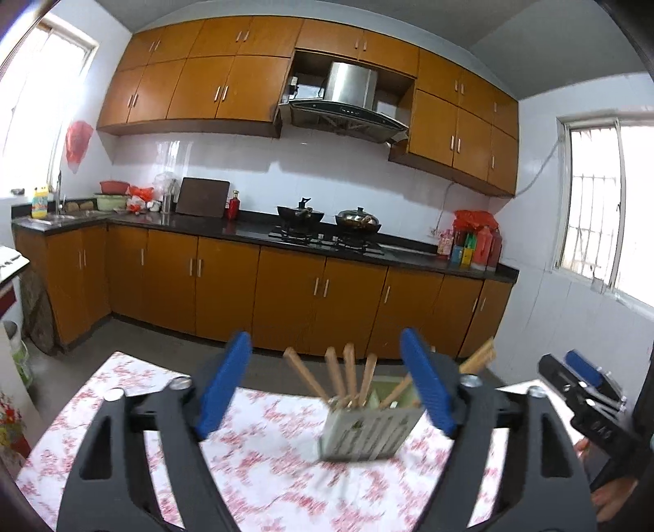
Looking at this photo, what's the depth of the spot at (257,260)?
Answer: The spot at (257,260) sits about 1392 millimetres away.
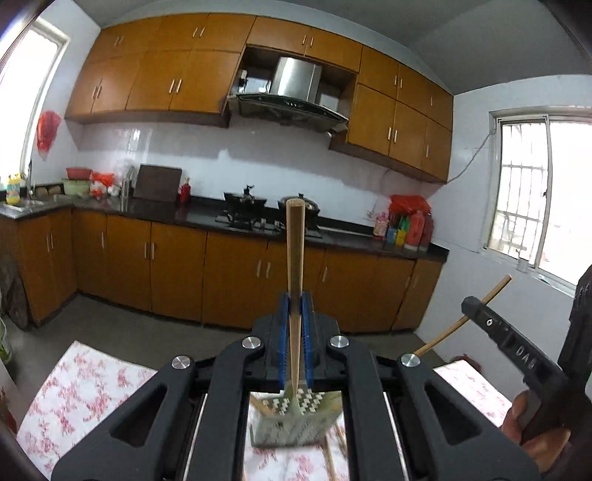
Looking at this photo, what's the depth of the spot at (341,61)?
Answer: The spot at (341,61) sits about 1355 millimetres away.
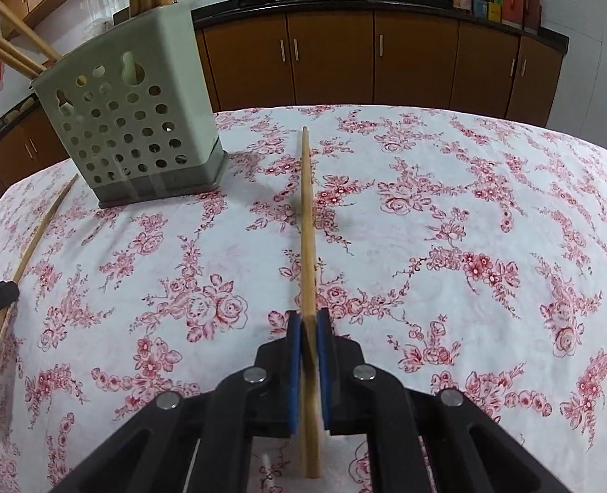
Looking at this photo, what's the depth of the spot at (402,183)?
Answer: The spot at (402,183) sits about 196 millimetres away.
